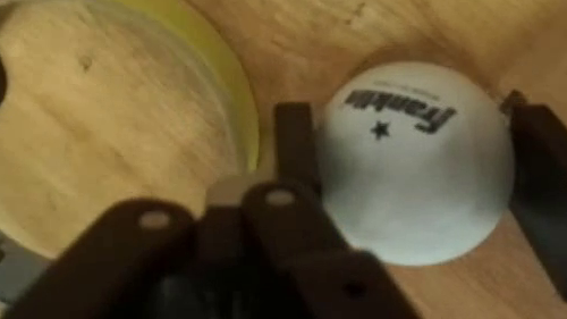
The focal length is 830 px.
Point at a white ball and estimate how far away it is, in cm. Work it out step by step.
Location: (419, 165)
Endpoints: (416, 63), (416, 265)
Size in the image = 265 − 63 = 202 px
True size ≈ 3.8 cm
Depth = focal length × true size ÷ size in the image = 830 × 3.8 ÷ 202 = 15.6 cm
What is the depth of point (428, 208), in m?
0.147
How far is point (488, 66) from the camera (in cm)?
18.6
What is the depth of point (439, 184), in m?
0.147
